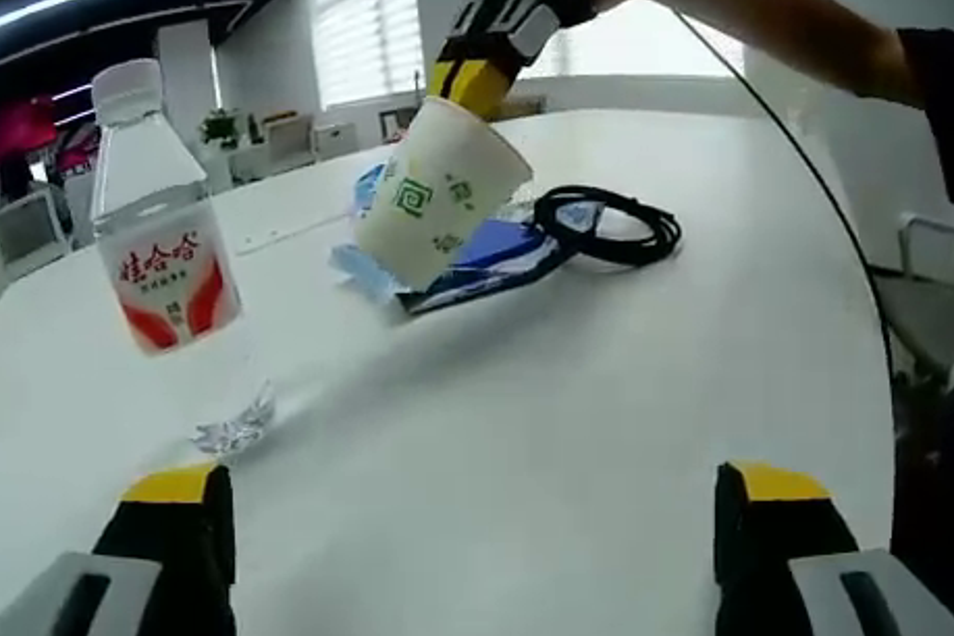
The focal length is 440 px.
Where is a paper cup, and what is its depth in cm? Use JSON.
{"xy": [454, 171], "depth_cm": 19.8}
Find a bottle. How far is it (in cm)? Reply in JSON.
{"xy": [152, 217], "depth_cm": 12.6}
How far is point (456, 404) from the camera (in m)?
0.199
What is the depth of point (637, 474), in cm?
14.8
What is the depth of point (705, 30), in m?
1.847
